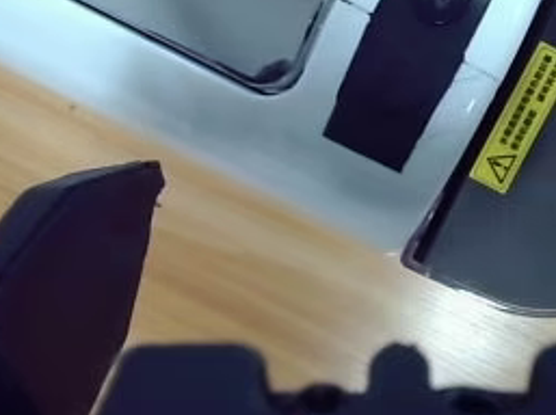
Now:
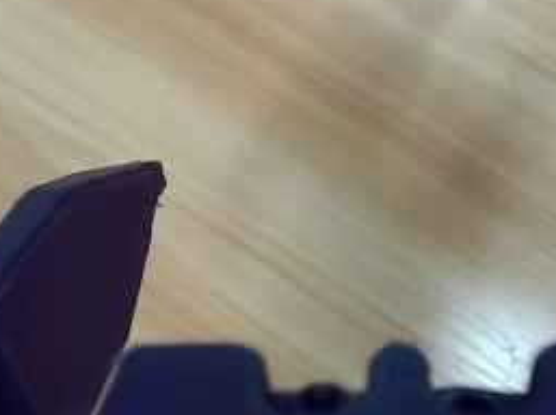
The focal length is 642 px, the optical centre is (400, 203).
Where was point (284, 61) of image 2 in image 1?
[310, 353]
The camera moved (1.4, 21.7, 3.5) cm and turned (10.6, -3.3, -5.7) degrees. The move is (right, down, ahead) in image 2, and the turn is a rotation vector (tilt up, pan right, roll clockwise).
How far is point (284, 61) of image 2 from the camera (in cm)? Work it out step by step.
Match in image 1: (310, 353)
Lens distortion: small
With the camera's turn undone = (310, 353) rotated by (-10.6, 3.3, 5.7) degrees = (322, 475)
Disparity in y = 475 - 61 = 414 px
Pixels from centre = 475 - 203 = 272 px
Depth = (focal length * move down - pixels from centre * move ahead) / disparity = (642 * 21.7 - 272 * 3.5) / 414 = (13931.4 - 952) / 414 = 12979.4 / 414 = 31.4 cm
